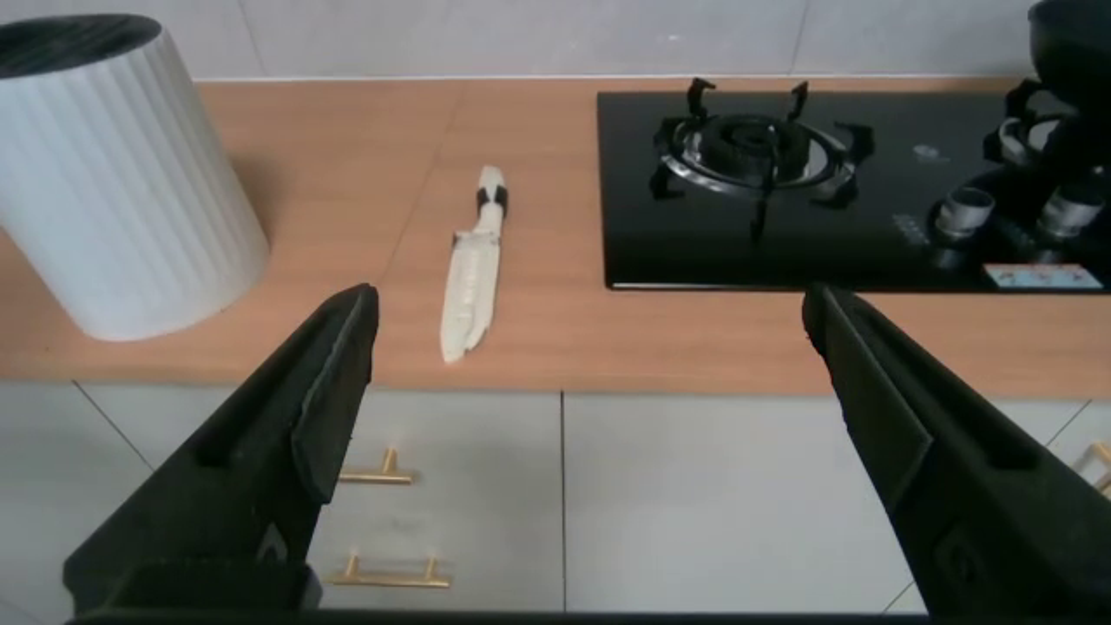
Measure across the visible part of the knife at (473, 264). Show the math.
Physical size ≈ 4.1 cm
Edges: (450, 261), (498, 268)
Apparent size = √((498 - 450)² + (268 - 261)²) = 49 px
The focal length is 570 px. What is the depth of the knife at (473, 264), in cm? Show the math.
Distance = focal length × physical size / apparent size = 570 × 4.1 / 49 = 47.7 cm
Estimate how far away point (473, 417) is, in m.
0.48
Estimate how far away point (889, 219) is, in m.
0.54
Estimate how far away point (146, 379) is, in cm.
43.1
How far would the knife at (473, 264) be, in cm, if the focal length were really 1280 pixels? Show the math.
Distance = focal length × physical size / apparent size = 1280 × 4.1 / 49 = 107.1 cm
